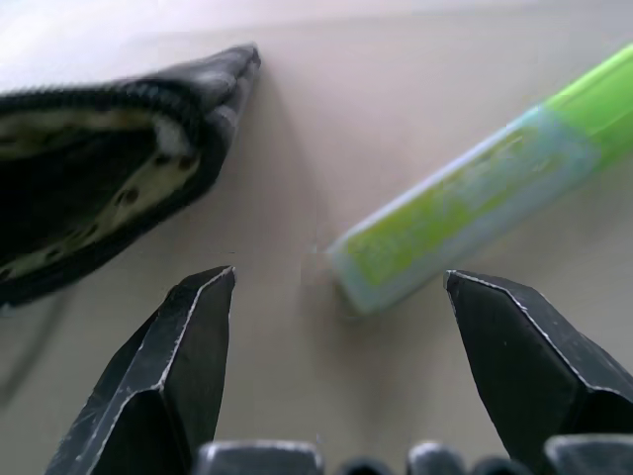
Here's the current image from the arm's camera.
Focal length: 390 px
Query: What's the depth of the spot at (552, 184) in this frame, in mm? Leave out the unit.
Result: 102
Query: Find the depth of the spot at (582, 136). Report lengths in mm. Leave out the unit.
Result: 101
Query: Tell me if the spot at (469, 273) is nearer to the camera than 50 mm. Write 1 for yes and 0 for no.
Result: 0
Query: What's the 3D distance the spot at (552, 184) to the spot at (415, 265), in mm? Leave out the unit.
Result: 41
